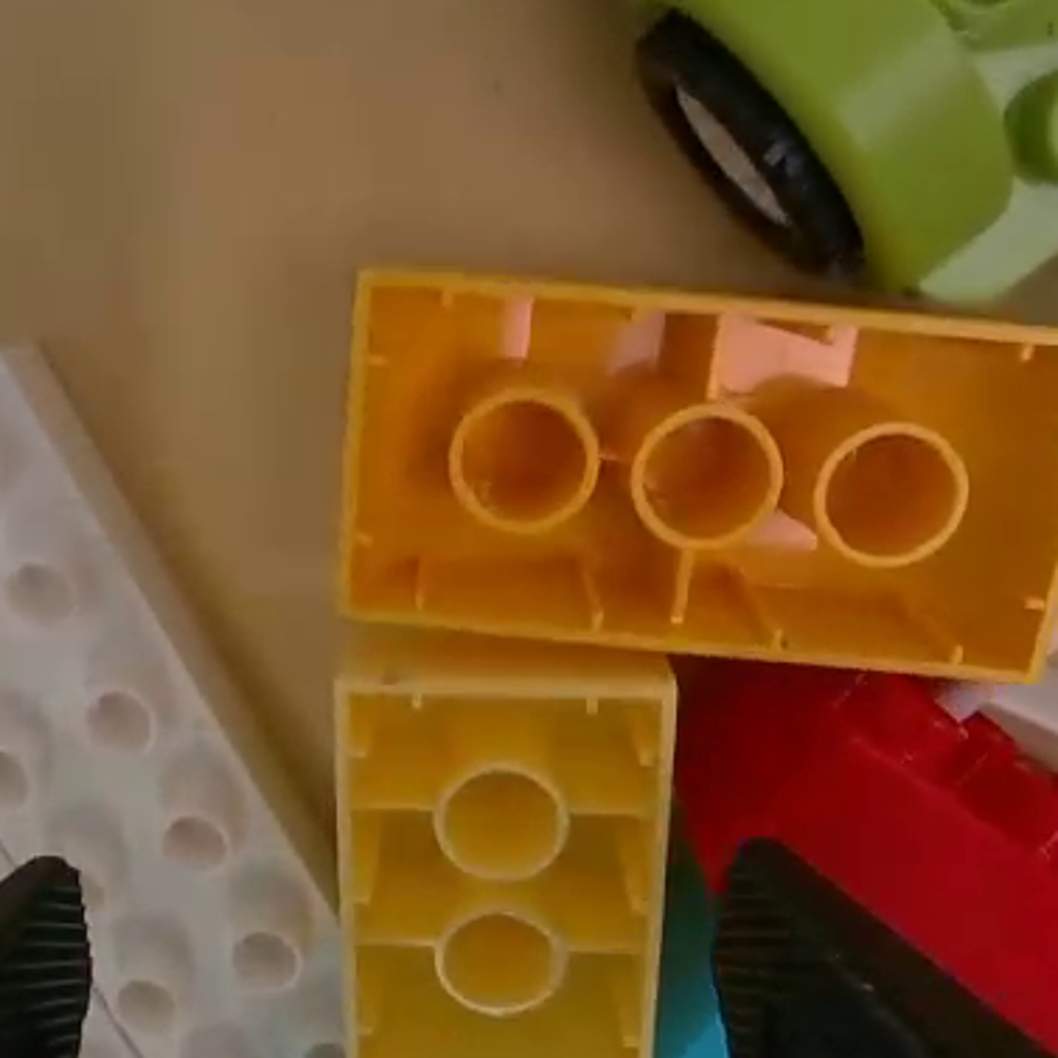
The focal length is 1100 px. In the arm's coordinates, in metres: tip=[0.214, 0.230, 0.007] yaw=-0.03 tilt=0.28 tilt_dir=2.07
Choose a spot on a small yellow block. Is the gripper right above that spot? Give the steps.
Small yellow block: pixel (498, 876)
Where the gripper would land: (424, 828)
Offset right in the image ≈ 0.007 m
Offset up in the image ≈ -0.006 m
Image right, in the arm's axes = (cos(yaw), sin(yaw)) = (cos(-0.03), sin(-0.03)) = (1.000, -0.030)
Image up, in the arm's axes = (-sin(yaw), cos(yaw)) = (0.030, 1.000)
Move = offset right × image right + offset up × image up = 0.007 × (1.000, -0.030) + (-0.006) × (0.030, 1.000) = (0.007, -0.006) m
Goal = tip + move = (0.214, 0.230) + (0.007, -0.006) = (0.221, 0.224) m
Distance to move = √(0.007² + (-0.006)²) = 0.009 m
Lined up (within 0.02 m)? 0.009 < 0.02, so yes
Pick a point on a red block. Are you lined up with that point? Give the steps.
Red block: pixel (907, 843)
Where the gripper would land: (424, 828)
Offset right in the image ≈ 0.046 m
Offset up in the image ≈ 0.001 m
Image right, in the arm's axes = (cos(yaw), sin(yaw)) = (cos(-0.03), sin(-0.03)) = (1.000, -0.030)
Image up, in the arm's axes = (-sin(yaw), cos(yaw)) = (0.030, 1.000)
Move = offset right × image right + offset up × image up = 0.046 × (1.000, -0.030) + 0.001 × (0.030, 1.000) = (0.046, 0.000) m
Goal = tip + move = (0.214, 0.230) + (0.046, 0.000) = (0.260, 0.230) m
Distance to move = √(0.046² + 0.000²) = 0.046 m
Lined up (within 0.02 m)? 0.046 ≥ 0.02, so no
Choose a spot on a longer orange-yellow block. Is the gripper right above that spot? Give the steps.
Longer orange-yellow block: pixel (711, 470)
Where the gripper would land: (424, 828)
Offset right in the image ≈ 0.026 m
Offset up in the image ≈ 0.036 m
Image right, in the arm's axes = (cos(yaw), sin(yaw)) = (cos(-0.03), sin(-0.03)) = (1.000, -0.030)
Image up, in the arm's axes = (-sin(yaw), cos(yaw)) = (0.030, 1.000)
Move = offset right × image right + offset up × image up = 0.026 × (1.000, -0.030) + 0.036 × (0.030, 1.000) = (0.027, 0.035) m
Goal = tip + move = (0.214, 0.230) + (0.027, 0.035) = (0.241, 0.265) m
Distance to move = √(0.027² + 0.035²) = 0.044 m
Lined up (within 0.02 m)? 0.044 ≥ 0.02, so no
